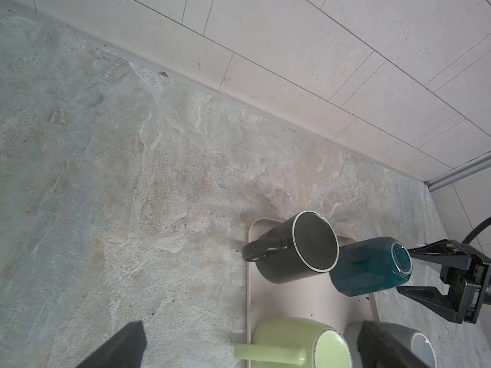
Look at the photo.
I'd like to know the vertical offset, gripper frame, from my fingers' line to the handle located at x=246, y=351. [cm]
Down by 16.9 cm.
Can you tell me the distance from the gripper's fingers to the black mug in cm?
About 19.5 cm.
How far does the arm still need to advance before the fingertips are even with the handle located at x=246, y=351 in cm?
About 9.8 cm.
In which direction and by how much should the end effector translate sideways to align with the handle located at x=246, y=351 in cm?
Left by 0.4 cm.
